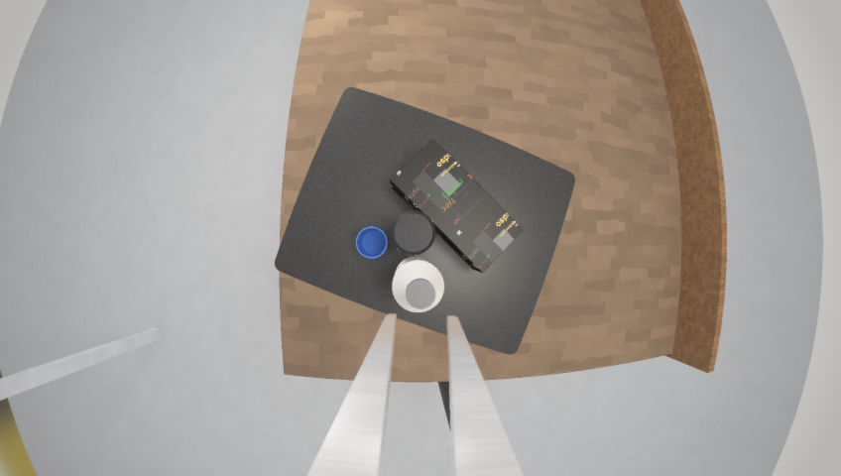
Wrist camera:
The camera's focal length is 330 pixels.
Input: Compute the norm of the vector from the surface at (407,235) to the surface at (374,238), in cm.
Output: 14
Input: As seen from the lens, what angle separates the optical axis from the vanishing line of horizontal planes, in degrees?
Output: 87
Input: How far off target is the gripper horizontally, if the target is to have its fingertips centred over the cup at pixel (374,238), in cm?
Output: 6
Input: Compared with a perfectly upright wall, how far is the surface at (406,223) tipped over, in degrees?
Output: 90
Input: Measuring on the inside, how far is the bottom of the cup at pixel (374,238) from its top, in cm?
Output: 4
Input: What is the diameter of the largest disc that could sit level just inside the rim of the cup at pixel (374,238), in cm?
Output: 4
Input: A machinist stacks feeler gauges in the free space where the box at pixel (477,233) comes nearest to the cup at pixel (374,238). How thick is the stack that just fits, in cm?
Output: 6
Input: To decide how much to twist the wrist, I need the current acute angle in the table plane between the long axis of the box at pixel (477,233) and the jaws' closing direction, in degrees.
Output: 43
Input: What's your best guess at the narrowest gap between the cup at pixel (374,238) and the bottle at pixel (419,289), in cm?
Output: 3
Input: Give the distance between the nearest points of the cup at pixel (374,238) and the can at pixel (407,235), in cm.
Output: 1
